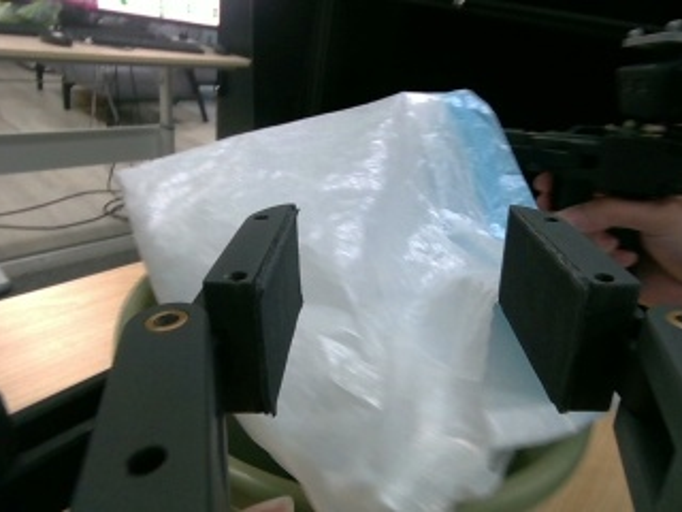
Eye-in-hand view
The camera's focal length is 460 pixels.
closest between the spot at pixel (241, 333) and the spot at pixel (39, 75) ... the spot at pixel (241, 333)
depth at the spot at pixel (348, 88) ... 1.63 m
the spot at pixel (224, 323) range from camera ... 0.08 m
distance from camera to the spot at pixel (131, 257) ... 1.85 m
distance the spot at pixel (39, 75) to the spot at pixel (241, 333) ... 4.72 m
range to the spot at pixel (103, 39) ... 1.53 m
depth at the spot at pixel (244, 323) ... 0.08 m
